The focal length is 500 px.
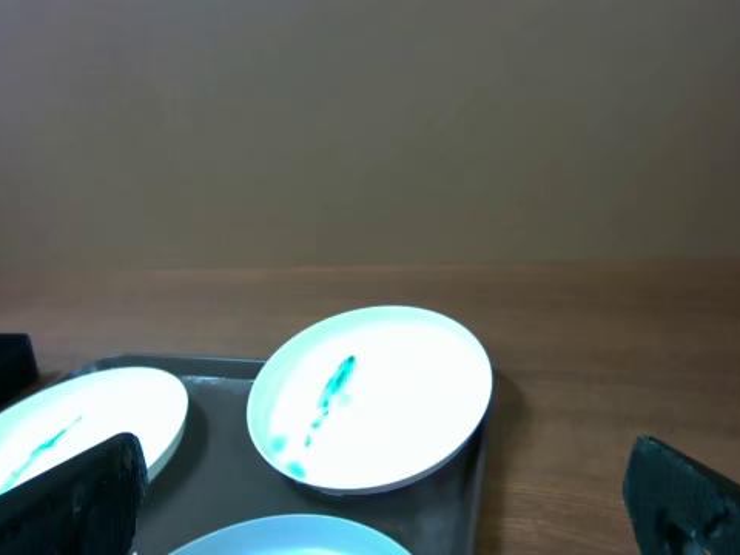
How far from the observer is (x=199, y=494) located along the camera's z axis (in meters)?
0.34

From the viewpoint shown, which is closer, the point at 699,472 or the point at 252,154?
the point at 699,472

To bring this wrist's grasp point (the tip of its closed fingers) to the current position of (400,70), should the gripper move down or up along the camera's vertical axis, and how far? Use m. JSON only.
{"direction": "up", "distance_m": 0.262}

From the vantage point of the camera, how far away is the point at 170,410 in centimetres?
41.0

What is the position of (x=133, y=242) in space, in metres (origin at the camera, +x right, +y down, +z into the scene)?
(-0.354, -0.052, 0.759)

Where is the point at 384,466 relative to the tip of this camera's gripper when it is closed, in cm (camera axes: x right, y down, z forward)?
(0.7, 9.2, 24.0)

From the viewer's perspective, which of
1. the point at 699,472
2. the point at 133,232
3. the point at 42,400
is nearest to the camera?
the point at 699,472

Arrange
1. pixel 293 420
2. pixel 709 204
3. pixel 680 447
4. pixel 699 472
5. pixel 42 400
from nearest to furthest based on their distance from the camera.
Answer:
1. pixel 699 472
2. pixel 680 447
3. pixel 293 420
4. pixel 42 400
5. pixel 709 204

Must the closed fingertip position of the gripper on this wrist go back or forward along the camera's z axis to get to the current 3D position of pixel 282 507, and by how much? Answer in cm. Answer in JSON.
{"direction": "forward", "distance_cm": 22.7}

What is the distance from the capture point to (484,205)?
590 millimetres

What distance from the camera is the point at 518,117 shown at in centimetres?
53.5

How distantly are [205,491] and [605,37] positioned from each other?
1.743 feet

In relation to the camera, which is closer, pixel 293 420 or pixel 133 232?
pixel 293 420

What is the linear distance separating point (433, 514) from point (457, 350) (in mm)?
131

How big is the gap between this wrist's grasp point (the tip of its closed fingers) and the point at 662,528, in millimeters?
49

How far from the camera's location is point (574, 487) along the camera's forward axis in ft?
0.99

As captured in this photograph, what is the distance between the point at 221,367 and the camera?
0.47 metres

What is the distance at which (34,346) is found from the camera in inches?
23.41

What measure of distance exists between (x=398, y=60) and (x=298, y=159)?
6.77 inches

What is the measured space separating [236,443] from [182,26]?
0.48 m

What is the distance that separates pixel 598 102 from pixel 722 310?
23.7 centimetres

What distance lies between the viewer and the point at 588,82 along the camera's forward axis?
0.50 meters

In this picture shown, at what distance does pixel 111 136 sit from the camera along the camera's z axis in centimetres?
68.4

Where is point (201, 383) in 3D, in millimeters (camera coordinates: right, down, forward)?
(-155, 97, 466)

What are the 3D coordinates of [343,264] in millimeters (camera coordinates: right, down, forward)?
(-36, -18, 678)

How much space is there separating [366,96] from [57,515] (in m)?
0.55

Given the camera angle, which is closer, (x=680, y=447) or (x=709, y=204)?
(x=680, y=447)
